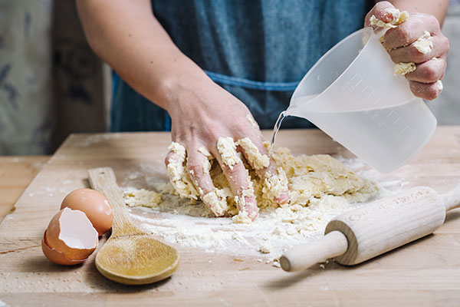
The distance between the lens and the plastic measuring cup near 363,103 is 766 mm.
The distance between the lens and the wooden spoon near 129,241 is 716 mm.
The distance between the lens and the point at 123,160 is 990 mm.
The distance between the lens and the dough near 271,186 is 802 mm.
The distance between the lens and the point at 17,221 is 784 mm.
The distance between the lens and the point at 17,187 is 915 mm.
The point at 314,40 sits 1036 mm from the camera.
